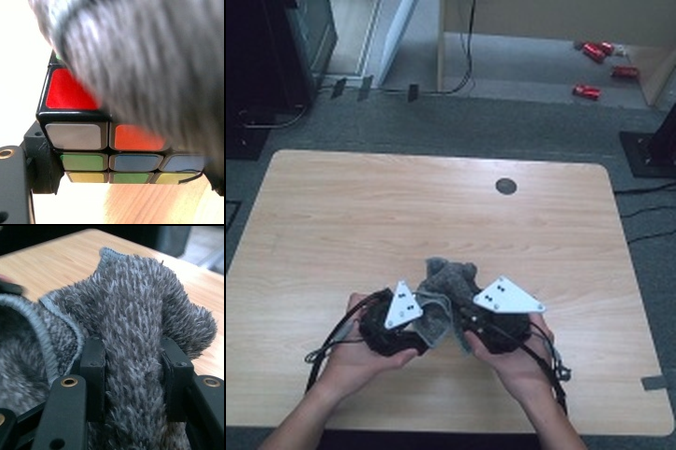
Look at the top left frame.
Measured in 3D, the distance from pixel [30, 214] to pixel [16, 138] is 14.8 cm.
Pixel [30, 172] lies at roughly 7.6 cm from the camera.
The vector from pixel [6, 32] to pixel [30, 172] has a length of 26.8 cm.
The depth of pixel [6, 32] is 27.6 cm.
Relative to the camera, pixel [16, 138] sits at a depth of 18.1 cm.
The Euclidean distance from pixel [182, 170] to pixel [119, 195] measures 7.1 cm.
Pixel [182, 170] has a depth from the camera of 9.2 cm.
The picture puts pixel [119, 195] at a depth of 14.8 cm.
